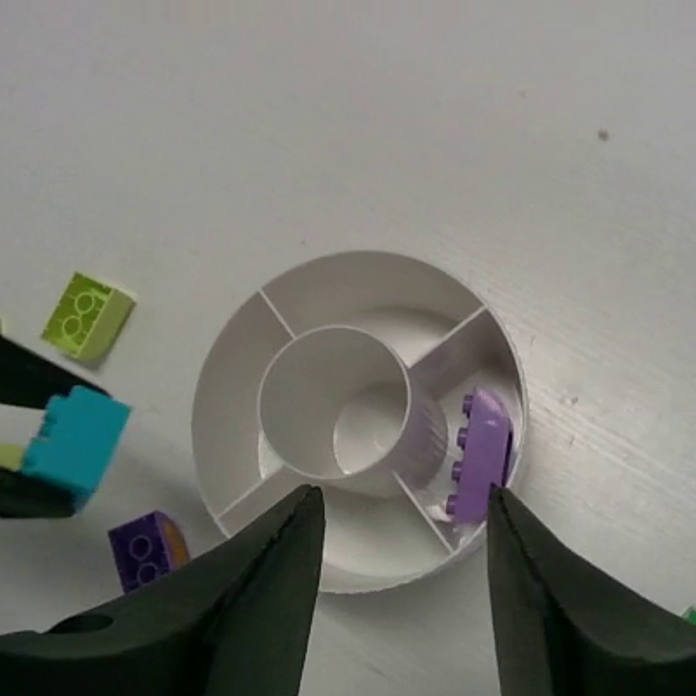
For the lime arched brick @ <91, 313>, is its width over 70 mm?

no

I'm trying to tell which is farther from the camera, the cyan lego @ <72, 450> or the lime arched brick @ <91, 313>.

It's the lime arched brick.

Using depth, how far is the purple lego @ <485, 441> from the cyan lego @ <72, 450>, in mm?

Around 168 mm.

How long is the cyan lego @ <72, 450> in actual size, in mm?

Roughly 32 mm.

